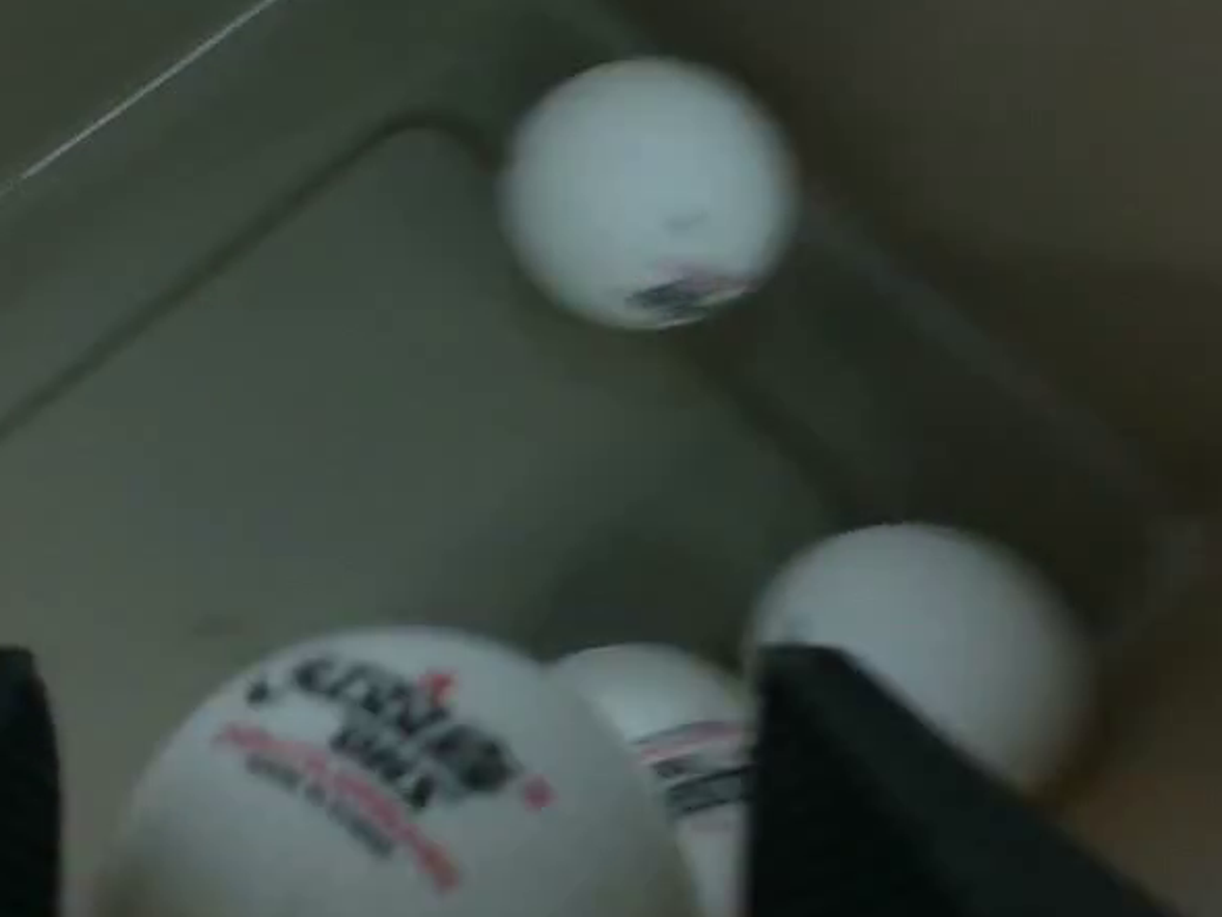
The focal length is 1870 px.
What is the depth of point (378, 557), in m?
0.28
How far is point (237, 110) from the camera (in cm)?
30.9
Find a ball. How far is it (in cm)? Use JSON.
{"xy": [650, 196], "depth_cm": 25.9}
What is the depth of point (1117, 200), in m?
0.25
